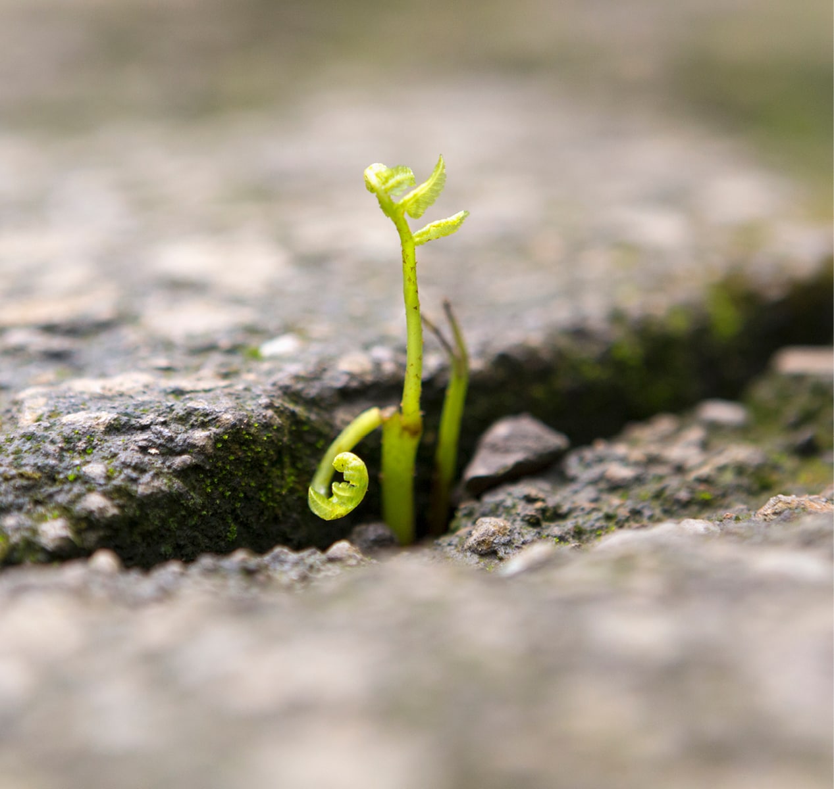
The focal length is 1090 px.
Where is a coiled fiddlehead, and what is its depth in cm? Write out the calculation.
Position in the image: (347, 468)
Edges: (322, 519), (369, 408)
Size in pixels = √((369 - 322)² + (519 - 408)²) = 121 px
Actual size ≈ 1.3 cm
Distance = focal length × actual size / size in pixels = 1090 × 1.3 / 121 = 11.7 cm
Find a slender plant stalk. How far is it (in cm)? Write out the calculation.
Position in the image: (448, 423)
Edges: (440, 532), (451, 306)
Size in pixels = √((451 - 440)² + (532 - 306)²) = 226 px
Actual size ≈ 2.8 cm
Distance = focal length × actual size / size in pixels = 1090 × 2.8 / 226 = 13.5 cm
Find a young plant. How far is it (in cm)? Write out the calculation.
Position in the image: (408, 409)
Edges: (397, 539), (441, 156)
Size in pixels = √((441 - 397)² + (539 - 156)²) = 386 px
Actual size ≈ 4.4 cm
Distance = focal length × actual size / size in pixels = 1090 × 4.4 / 386 = 12.4 cm
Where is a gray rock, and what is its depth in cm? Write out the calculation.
Position in the image: (512, 452)
Edges: (463, 477), (555, 430)
Size in pixels = √((555 - 463)² + (477 - 430)²) = 103 px
Actual size ≈ 1.3 cm
Distance = focal length × actual size / size in pixels = 1090 × 1.3 / 103 = 13.8 cm
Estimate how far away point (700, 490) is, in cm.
13.3
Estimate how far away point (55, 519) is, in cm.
11.1
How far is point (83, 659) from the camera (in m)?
0.093
